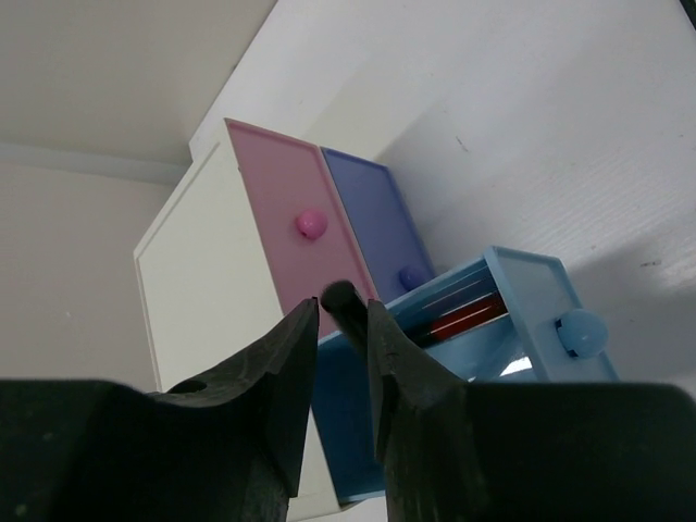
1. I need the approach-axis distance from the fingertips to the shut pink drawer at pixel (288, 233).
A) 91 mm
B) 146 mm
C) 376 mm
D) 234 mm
A)
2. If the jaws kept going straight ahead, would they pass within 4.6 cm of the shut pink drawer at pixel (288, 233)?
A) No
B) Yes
A)
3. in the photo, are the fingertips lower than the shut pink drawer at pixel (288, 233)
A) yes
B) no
A)
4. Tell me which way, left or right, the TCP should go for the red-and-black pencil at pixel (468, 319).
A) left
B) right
B)
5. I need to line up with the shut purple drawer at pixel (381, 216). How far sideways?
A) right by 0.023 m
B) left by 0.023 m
A)
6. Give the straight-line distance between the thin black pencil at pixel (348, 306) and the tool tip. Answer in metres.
0.005 m
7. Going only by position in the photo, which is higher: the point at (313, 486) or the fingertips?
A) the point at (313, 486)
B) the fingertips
B)
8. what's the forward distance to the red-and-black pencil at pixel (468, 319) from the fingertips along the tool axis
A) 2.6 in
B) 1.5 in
B)
